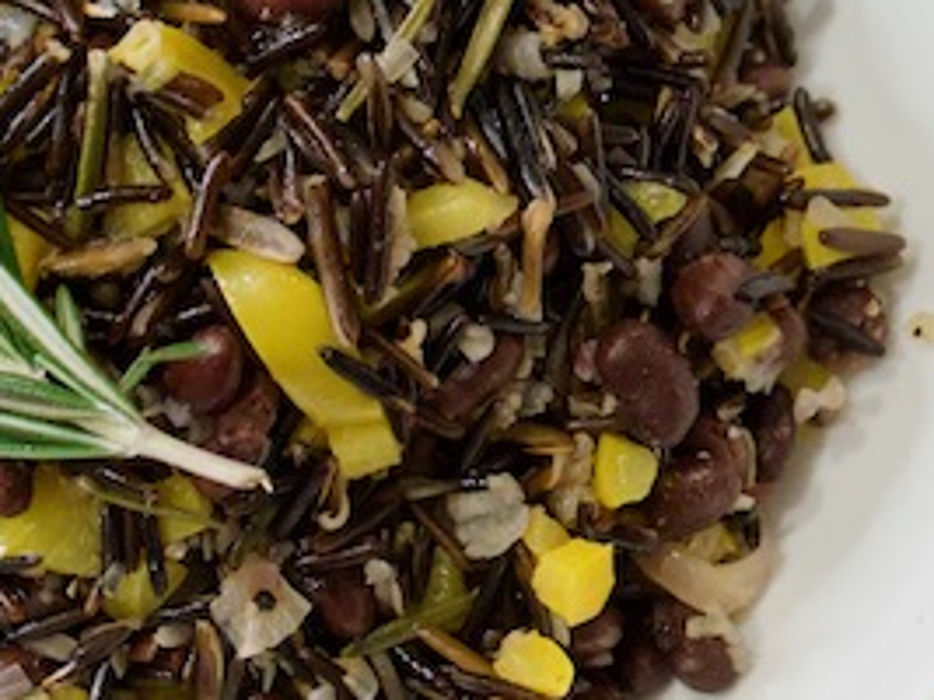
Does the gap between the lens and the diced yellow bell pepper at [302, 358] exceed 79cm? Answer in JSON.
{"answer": false}
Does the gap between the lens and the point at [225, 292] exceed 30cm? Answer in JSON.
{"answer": true}
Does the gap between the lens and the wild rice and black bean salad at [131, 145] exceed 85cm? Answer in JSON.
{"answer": false}
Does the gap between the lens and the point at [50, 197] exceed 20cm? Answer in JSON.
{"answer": true}
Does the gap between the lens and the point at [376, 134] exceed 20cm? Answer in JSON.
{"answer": true}
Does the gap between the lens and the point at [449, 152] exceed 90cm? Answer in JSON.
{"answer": false}
